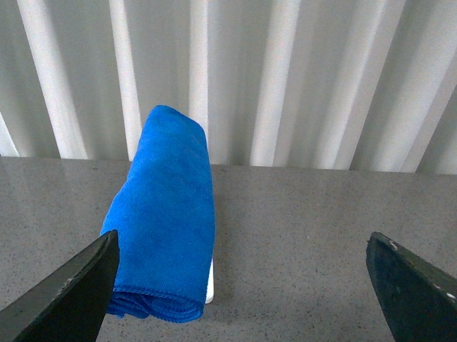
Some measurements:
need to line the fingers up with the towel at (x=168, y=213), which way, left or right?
left
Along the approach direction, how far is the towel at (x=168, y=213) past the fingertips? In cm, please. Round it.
18 cm
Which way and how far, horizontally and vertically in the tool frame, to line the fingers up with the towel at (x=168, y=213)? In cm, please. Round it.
left 5 cm / down 12 cm
